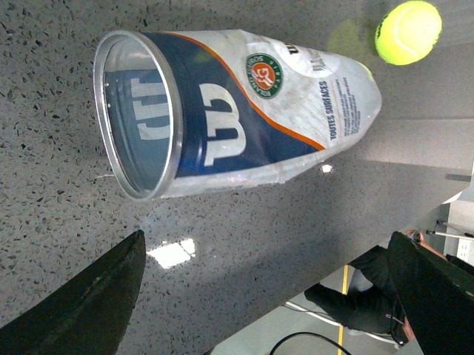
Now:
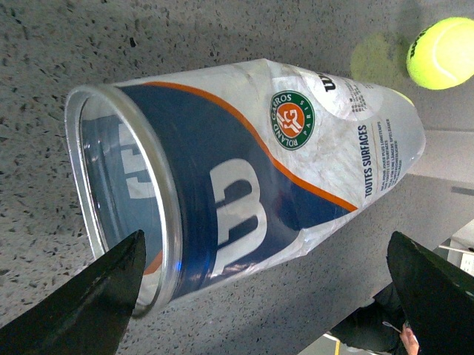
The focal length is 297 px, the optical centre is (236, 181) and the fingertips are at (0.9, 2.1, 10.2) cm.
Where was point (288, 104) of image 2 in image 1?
[260, 64]
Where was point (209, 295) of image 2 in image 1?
[213, 233]
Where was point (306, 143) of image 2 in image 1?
[277, 94]
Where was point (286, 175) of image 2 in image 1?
[262, 116]
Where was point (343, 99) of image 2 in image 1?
[305, 60]
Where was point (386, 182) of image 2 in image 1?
[349, 129]
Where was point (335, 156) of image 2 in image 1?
[302, 105]
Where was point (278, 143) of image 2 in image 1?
[253, 92]
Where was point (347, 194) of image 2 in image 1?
[315, 135]
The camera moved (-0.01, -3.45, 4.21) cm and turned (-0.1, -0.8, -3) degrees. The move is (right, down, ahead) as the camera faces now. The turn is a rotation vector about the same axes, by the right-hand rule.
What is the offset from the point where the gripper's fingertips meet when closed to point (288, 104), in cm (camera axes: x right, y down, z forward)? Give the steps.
Match in image 1: (260, 64)
Lens distortion: small
Corrected for the turn = (260, 64) rotated by (0.1, 0.8, 3) degrees = (270, 65)
Shift in y = 65 - 104 = -39 px
Pixels from centre = 65 - 181 = -116 px
Depth = (focal length × move down - pixels from centre × move ahead) / shift = (297 × (-3.45) - (-116) × 4.21) / (-39) = (-1024.65 - (-488.36)) / (-39) = -536.29 / (-39) = 13.8 cm
Right of the camera = (x - centre x) × depth / focal length = (288 - 236) × 13.8 / 297 = 2.4 cm
Down from the camera = (y - centre y) × depth / focal length = (104 - 181) × 13.8 / 297 = -3.6 cm
From the fingertips = (right, down, depth) - fingertips = (2.4, -3.6, 13.8) - (0.9, 2.1, 10.2) = (1.5, -5.7, 3.6) cm
If I closed now, would that point be between the fingertips? no
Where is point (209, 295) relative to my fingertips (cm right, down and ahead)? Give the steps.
Match in image 1: (213, 233)
Lens distortion: small
Corrected for the turn = (213, 233) rotated by (0.1, 0.8, 3) degrees = (215, 231)
Shift in y = 231 - 295 = -64 px
Pixels from centre = 231 - 181 = 50 px
Depth = (focal length × move down - pixels from centre × move ahead) / shift = (297 × (-3.45) - 50 × 4.21) / (-64) = (-1024.65 - 210.5) / (-64) = -1235.15 / (-64) = 19.3 cm
Right of the camera = (x - centre x) × depth / focal length = (209 - 236) × 19.3 / 297 = -1.8 cm
Down from the camera = (y - centre y) × depth / focal length = (295 - 181) × 19.3 / 297 = 7.4 cm
From the fingertips = (right, down, depth) - fingertips = (-1.8, 7.4, 19.3) - (0.9, 2.1, 10.2) = (-2.7, 5.3, 9.1) cm
If I closed now, would that point be between the fingertips? no
